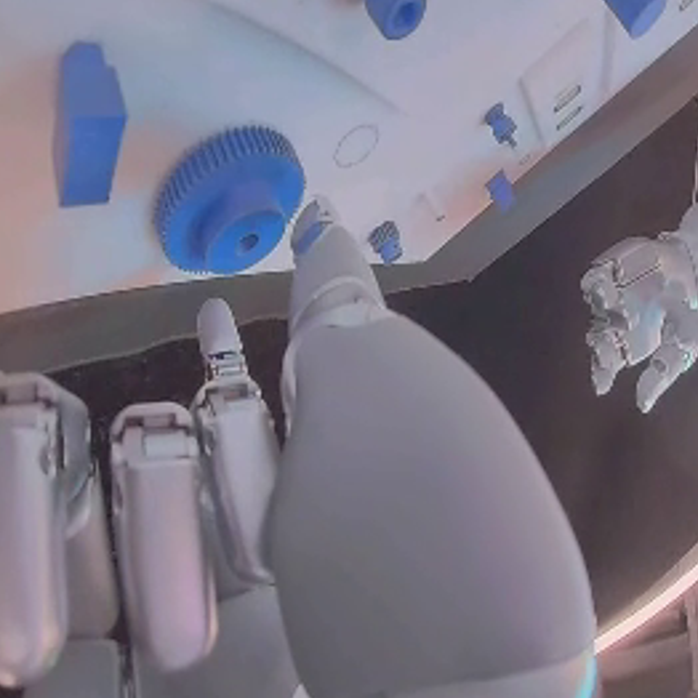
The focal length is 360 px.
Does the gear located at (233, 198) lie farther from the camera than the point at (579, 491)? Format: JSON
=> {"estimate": false}
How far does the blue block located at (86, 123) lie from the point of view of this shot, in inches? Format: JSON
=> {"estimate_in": 2.1}
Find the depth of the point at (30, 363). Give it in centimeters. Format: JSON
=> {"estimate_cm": 13.9}
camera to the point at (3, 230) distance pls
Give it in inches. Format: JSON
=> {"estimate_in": 3.0}
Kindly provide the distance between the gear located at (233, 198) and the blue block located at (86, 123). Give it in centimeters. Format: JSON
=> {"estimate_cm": 6.1}
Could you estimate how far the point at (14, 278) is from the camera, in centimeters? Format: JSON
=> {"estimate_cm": 9.4}
